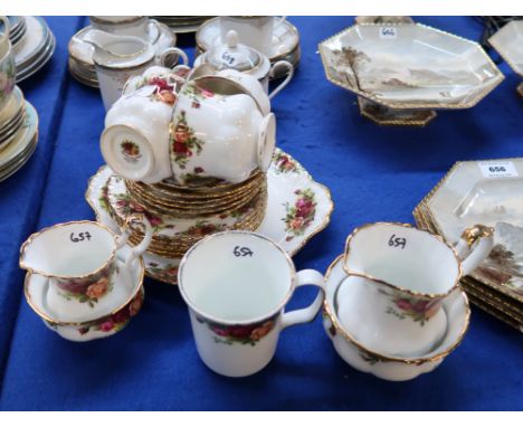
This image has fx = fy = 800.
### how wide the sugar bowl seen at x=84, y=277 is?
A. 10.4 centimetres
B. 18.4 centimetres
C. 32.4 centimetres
A.

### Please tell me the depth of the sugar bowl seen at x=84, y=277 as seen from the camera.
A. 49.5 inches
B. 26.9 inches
B.

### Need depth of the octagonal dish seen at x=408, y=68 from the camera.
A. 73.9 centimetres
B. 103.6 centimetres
B.

